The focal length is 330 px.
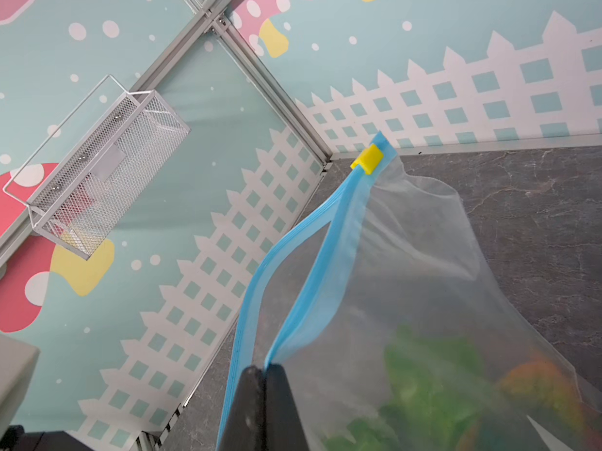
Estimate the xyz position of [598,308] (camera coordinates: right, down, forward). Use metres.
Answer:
(0.283, 0.073, 0.355)

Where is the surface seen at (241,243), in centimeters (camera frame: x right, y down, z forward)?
(-14.6, 3.8, 77.1)

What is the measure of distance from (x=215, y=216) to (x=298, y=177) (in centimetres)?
24.7

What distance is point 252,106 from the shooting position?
74.4 centimetres

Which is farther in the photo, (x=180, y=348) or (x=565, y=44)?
(x=180, y=348)

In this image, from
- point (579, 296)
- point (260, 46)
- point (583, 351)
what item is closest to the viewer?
point (583, 351)

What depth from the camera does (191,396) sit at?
0.658 meters

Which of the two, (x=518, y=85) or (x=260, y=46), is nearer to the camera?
(x=518, y=85)

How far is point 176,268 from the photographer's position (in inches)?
26.85

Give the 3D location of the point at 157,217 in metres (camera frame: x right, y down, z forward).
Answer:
(-0.299, -0.016, 0.645)

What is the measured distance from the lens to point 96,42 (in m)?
0.538

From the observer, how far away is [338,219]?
113mm

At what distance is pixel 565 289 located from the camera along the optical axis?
1.245ft

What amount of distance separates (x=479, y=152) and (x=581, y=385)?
12.90 inches

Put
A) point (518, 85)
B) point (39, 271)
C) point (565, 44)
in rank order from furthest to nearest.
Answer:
point (39, 271) → point (518, 85) → point (565, 44)

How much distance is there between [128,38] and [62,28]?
0.108 m

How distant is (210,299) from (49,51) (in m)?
0.547

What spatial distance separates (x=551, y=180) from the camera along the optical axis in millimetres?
452

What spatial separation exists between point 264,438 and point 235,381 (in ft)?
0.137

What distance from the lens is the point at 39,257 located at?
53.0 centimetres

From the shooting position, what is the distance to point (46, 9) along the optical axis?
0.488 meters

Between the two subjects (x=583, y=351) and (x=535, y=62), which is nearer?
(x=583, y=351)

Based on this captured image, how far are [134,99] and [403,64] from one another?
47.0 centimetres
